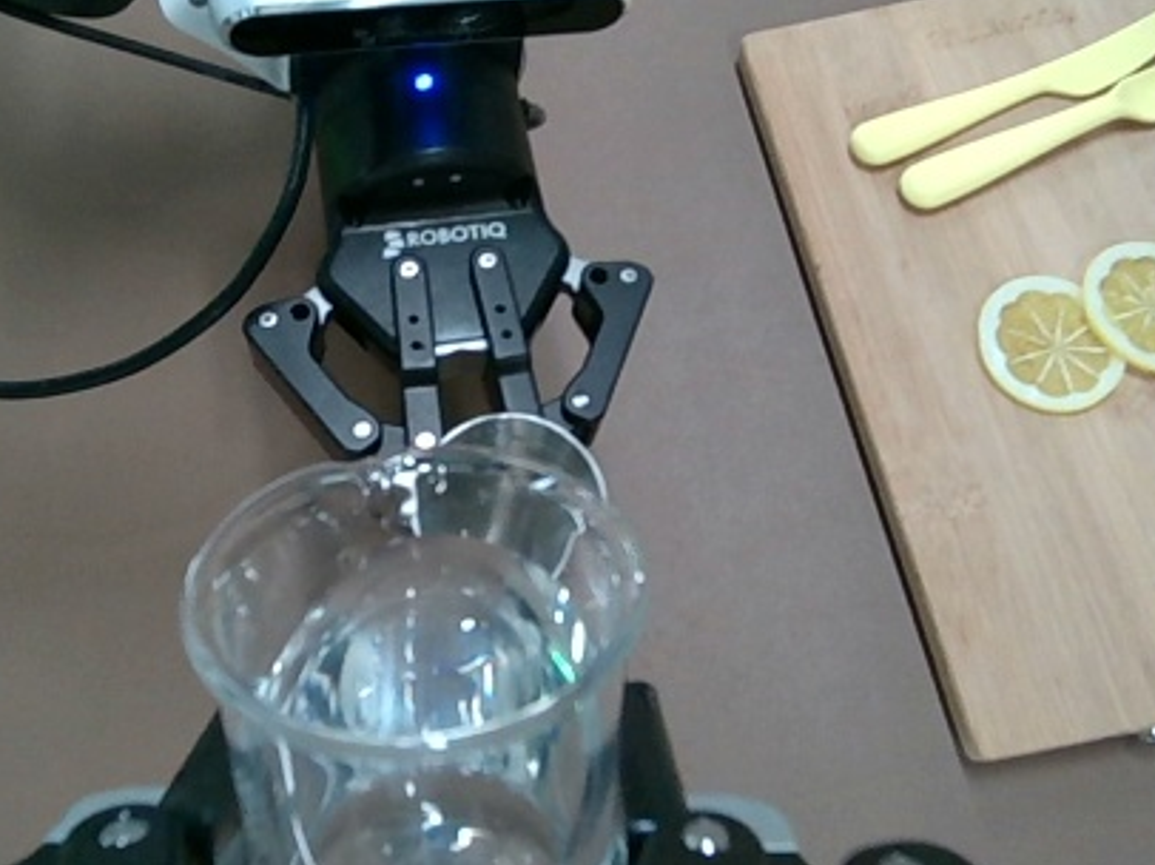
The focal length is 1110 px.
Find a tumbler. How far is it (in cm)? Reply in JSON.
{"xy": [419, 707], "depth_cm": 14.4}
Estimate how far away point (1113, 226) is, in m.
0.46
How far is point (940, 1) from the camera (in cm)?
51.6
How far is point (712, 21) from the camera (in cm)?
54.4
